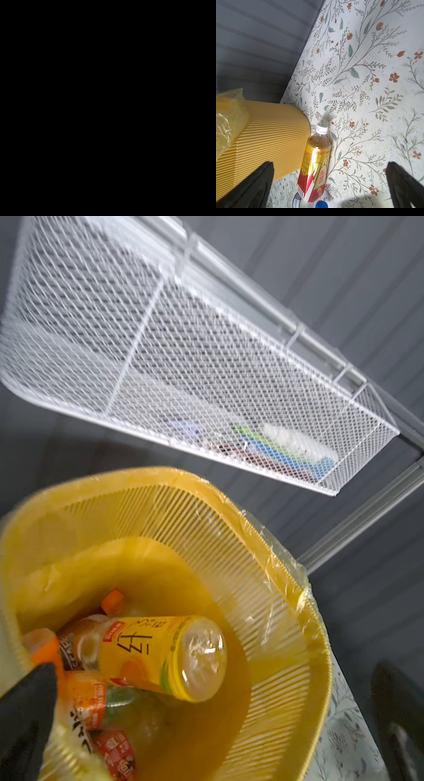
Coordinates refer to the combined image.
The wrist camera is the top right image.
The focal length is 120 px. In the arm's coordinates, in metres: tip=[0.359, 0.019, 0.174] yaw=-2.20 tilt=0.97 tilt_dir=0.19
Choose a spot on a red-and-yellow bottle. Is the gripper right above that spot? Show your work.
Red-and-yellow bottle: pixel (315, 167)
Spot straight below the gripper: (396, 140)
Error right in the image ≈ -0.167 m
Error up in the image ≈ -0.072 m
Image right, in the arm's axes = (cos(yaw), sin(yaw)) = (cos(-2.20), sin(-2.20)) = (-0.589, -0.808)
Image up, in the arm's axes = (-sin(yaw), cos(yaw)) = (0.808, -0.589)
Move = error right * image right + error up * image up = -0.167 * (-0.589, -0.808) + (-0.072) * (0.808, -0.589) = (0.040, 0.177) m
Target = tip + move = (0.359, 0.019) + (0.040, 0.177) = (0.399, 0.196) m
Distance to move = sqrt(0.040^2 + 0.177^2) = 0.181 m
Lined up (within 0.02 m)? 0.181 >= 0.02, so no
